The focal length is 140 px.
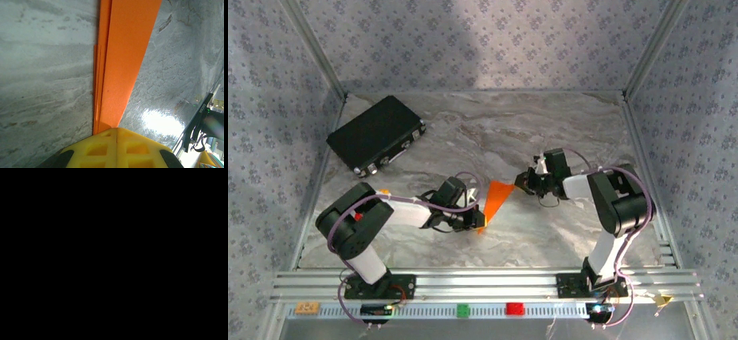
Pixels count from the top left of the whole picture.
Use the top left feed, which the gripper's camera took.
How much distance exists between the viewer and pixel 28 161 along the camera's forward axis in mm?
56

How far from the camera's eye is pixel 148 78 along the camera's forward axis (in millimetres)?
112

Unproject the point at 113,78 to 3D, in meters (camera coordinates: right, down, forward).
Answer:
(0.000, -0.003, 0.079)

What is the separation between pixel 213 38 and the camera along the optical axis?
0.26 m

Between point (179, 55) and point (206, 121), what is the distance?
0.865ft

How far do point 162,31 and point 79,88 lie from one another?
0.274 ft

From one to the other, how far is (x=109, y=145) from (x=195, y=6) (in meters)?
0.17

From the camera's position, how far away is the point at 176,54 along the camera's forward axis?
0.14 meters

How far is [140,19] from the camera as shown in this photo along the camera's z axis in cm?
8.1

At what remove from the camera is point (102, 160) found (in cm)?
5.8

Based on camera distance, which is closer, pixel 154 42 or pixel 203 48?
pixel 154 42

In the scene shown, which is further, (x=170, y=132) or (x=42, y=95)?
(x=170, y=132)

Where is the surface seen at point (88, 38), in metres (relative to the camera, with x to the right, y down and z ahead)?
(-0.011, -0.021, 0.062)

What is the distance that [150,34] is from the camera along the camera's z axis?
9.3 centimetres

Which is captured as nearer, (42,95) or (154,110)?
(42,95)

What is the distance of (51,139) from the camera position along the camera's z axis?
6.1 cm

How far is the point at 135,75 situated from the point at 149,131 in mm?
74
